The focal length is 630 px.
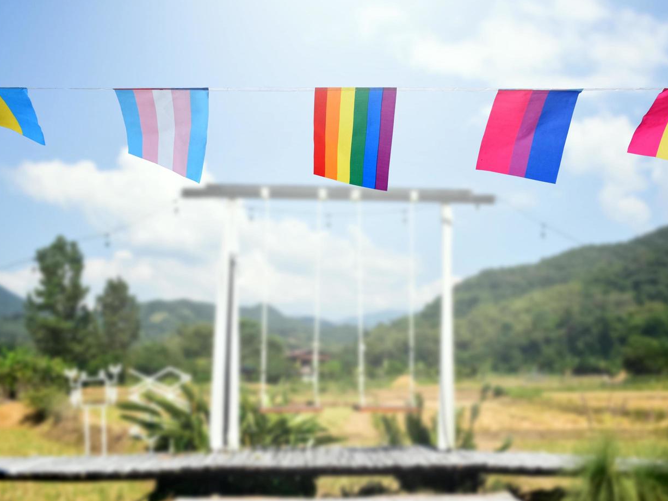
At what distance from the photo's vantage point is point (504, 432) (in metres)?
14.3

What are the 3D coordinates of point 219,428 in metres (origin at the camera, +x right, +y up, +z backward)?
(-1.00, -1.56, -5.53)

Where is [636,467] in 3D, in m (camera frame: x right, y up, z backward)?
(2.13, -1.53, -4.33)

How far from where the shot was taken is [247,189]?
563cm

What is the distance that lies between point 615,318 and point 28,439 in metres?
24.5

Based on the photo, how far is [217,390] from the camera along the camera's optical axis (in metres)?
5.57

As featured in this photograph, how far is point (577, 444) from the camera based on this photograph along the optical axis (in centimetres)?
456

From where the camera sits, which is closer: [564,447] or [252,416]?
[252,416]

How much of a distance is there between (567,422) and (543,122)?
47.8 feet

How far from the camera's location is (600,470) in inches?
167

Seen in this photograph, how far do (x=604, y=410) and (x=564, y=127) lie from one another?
49.2 ft

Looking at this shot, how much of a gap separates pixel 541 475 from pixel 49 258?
1907cm

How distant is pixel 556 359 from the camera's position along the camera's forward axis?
2778cm

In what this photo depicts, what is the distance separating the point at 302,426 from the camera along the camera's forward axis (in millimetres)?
6435

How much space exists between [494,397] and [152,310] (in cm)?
3023

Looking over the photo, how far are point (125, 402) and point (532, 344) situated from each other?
2529cm

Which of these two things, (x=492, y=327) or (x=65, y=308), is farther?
(x=492, y=327)

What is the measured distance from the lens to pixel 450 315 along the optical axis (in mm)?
5624

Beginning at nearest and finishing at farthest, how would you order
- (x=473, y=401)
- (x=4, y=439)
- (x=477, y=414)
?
(x=477, y=414)
(x=4, y=439)
(x=473, y=401)

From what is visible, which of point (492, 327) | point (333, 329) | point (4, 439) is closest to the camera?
point (4, 439)

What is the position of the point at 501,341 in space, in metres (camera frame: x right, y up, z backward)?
(7.84, -4.25, -29.10)

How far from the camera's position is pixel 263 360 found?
5660 mm

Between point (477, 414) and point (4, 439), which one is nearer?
point (477, 414)
